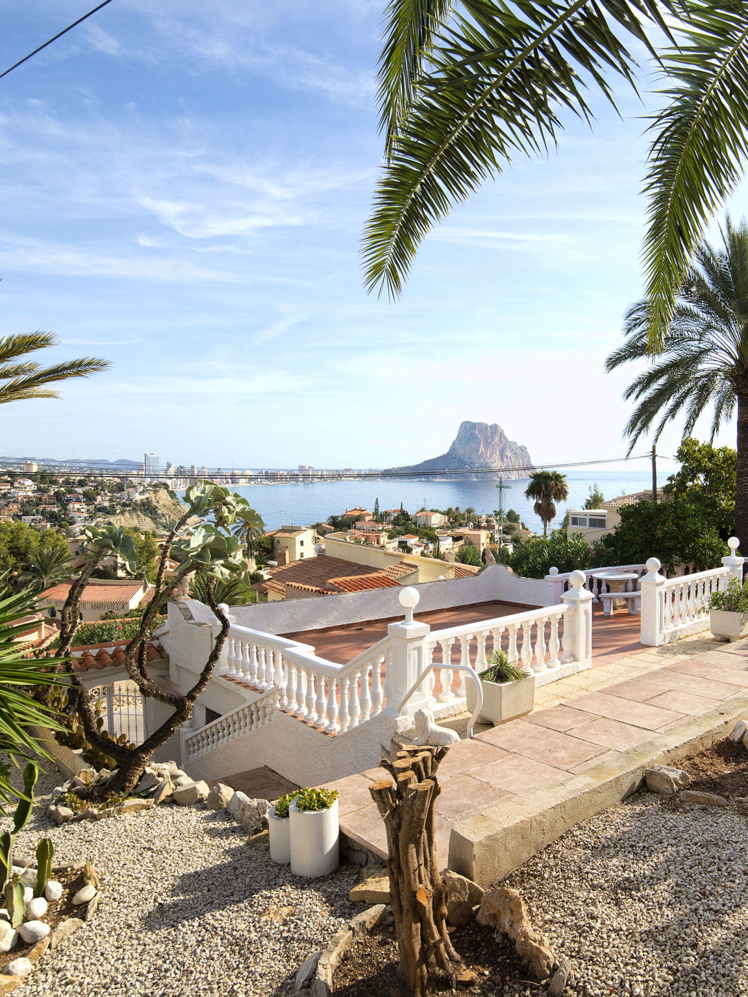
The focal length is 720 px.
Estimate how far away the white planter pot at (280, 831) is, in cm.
407.4
